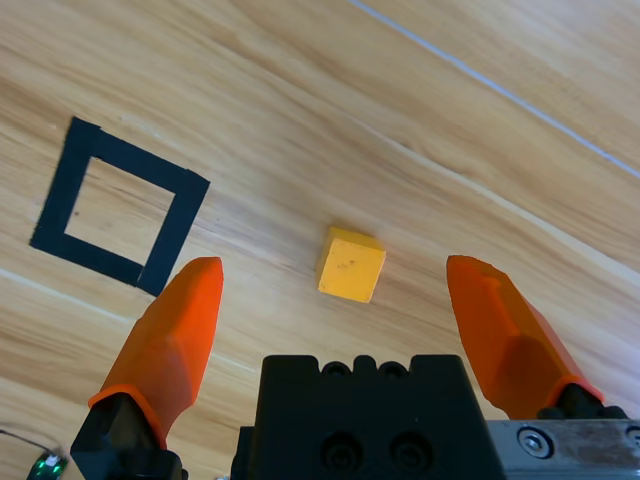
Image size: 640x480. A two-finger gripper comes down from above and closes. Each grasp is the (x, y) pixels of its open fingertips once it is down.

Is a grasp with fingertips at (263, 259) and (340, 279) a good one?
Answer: No

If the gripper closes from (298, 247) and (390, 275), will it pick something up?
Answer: Yes

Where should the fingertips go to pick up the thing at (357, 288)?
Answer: [[307, 248], [383, 268]]

